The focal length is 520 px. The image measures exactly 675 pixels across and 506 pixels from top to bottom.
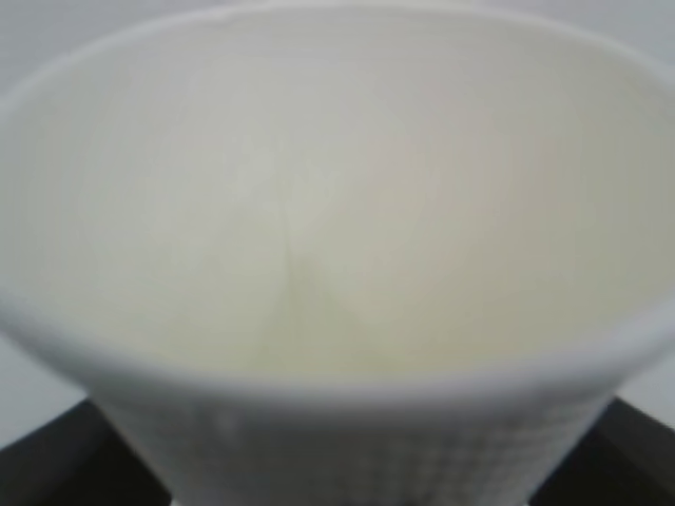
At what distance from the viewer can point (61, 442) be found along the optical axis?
73 mm

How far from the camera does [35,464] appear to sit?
0.221ft

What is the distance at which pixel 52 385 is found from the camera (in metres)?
0.169

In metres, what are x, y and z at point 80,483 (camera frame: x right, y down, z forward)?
(-0.033, 0.031, 0.066)

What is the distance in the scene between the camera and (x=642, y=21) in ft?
0.997

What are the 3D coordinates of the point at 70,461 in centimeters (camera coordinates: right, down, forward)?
(-3.5, 2.9, 6.8)

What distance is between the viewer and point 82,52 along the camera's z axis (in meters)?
0.248

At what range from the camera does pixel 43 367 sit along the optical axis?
0.171 m

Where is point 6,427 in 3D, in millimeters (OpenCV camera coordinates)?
(-99, 57, 157)

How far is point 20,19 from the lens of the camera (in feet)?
0.779

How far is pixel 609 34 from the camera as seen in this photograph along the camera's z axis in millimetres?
304

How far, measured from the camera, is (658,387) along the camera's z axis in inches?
6.36
